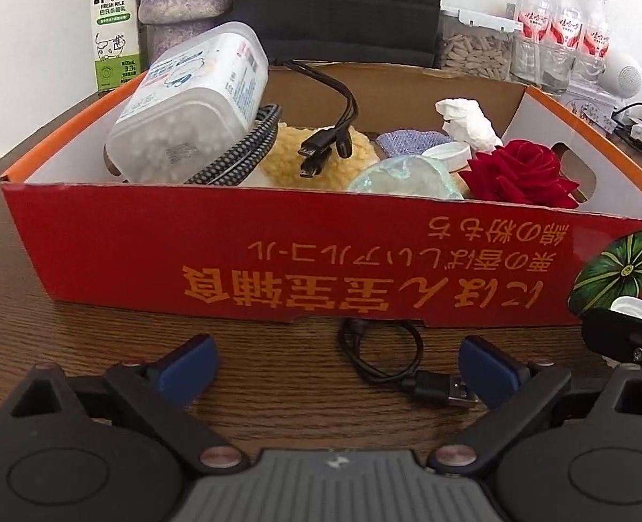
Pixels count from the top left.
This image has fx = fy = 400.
The depth gap between the plastic jar at pixel x=193, y=102 and the farther milk carton at pixel x=113, y=22 is 29.1 cm.
The depth gap between the point at x=75, y=248 and the farther point at x=619, y=82 is 31.1 cm.
The depth gap between the point at x=425, y=428 and the farther point at x=470, y=108 is 7.4 cm.
The depth gap between the red cardboard box at pixel x=289, y=258 and the farther point at x=431, y=104 is 17.5 cm.
A straight line from the milk carton at pixel x=113, y=22 to the red cardboard box at pixel x=289, y=258 would be 51.6 cm long.
Looking through the camera, the point at x=212, y=345 is about 13.8 cm away.
The range from the camera to the point at x=398, y=206 is 12.9 cm.
The point at x=75, y=248 and the point at x=212, y=345 sit about 7.5 cm from each other.
